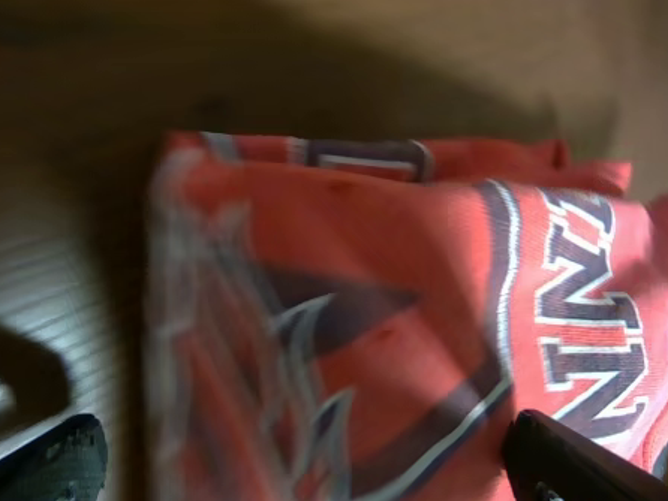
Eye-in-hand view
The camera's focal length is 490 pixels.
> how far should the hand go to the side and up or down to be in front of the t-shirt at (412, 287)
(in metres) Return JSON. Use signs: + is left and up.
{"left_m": -0.020, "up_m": 0.030}
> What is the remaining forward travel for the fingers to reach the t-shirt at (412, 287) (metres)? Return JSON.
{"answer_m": 0.006}
